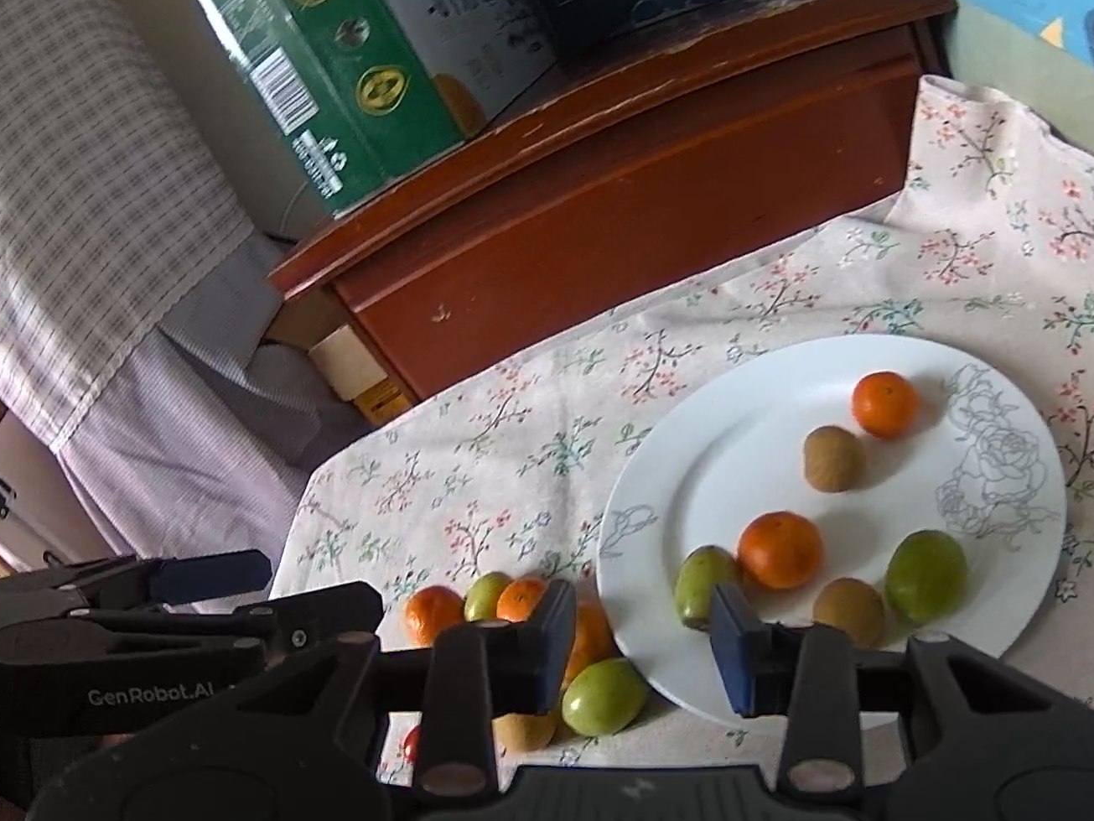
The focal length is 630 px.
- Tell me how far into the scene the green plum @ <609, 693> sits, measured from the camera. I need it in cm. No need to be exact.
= 22
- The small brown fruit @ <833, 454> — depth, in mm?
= 249
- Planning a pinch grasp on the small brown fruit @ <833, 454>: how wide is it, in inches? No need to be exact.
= 1
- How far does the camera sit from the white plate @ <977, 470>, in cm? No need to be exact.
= 23
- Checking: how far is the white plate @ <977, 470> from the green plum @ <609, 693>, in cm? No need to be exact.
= 17
